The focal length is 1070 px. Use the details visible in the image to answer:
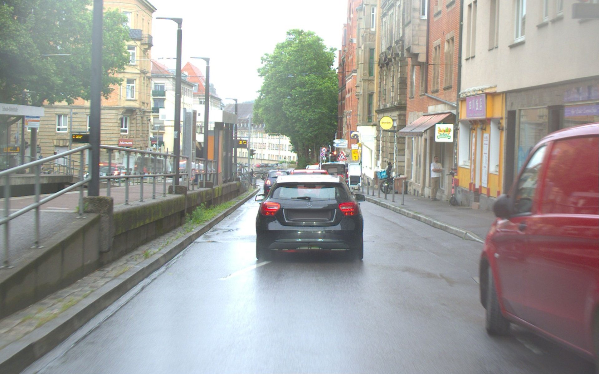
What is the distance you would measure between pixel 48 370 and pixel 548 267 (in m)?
3.74

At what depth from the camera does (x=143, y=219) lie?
54.0 feet

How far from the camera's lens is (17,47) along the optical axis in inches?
2395

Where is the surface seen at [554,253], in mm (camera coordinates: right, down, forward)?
(1834, 499, 7633)

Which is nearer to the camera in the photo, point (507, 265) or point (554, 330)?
point (554, 330)

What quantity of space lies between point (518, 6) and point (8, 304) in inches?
922

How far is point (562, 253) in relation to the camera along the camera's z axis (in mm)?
7419

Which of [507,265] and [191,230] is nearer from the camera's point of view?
[507,265]

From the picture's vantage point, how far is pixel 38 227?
12.4 m

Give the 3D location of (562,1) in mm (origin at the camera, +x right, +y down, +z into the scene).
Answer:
(6209, -4226, 25052)

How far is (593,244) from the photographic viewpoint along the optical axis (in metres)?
6.82

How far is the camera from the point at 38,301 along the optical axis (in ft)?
33.4

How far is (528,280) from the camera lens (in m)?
8.53

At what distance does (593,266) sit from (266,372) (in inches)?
97.0

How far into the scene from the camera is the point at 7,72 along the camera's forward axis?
205ft

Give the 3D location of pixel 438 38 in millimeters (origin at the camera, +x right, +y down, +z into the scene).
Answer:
(6542, -6687, 49558)

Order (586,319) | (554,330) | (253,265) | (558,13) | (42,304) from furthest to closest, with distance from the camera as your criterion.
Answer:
(558,13)
(253,265)
(42,304)
(554,330)
(586,319)

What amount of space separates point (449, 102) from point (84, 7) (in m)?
32.7

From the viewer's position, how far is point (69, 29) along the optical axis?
6879 centimetres

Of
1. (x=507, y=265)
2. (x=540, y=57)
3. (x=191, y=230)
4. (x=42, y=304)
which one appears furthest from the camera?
(x=540, y=57)

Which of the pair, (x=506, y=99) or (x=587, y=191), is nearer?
(x=587, y=191)

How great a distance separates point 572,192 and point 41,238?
637 cm

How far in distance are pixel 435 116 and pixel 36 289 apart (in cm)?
3823
